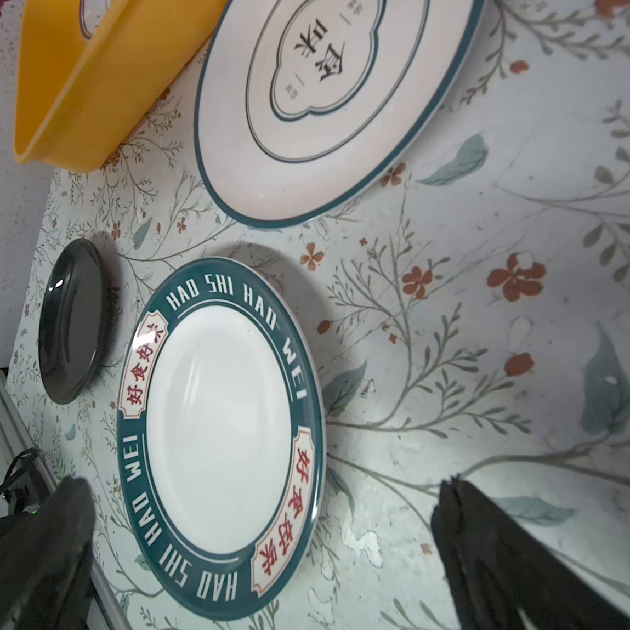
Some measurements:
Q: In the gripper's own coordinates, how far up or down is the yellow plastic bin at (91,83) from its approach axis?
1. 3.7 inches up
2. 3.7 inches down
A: 1.
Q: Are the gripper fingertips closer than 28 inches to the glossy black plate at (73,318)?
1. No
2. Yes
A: 2.
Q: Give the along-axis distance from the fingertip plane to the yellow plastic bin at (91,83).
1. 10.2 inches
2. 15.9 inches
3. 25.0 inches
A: 1.
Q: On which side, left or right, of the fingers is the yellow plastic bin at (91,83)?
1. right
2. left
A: 2.
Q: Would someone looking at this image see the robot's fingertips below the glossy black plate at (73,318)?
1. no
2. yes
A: 2.
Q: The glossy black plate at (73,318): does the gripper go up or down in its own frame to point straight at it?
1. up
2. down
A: 2.
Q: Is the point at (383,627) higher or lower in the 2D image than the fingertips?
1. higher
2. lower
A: 2.
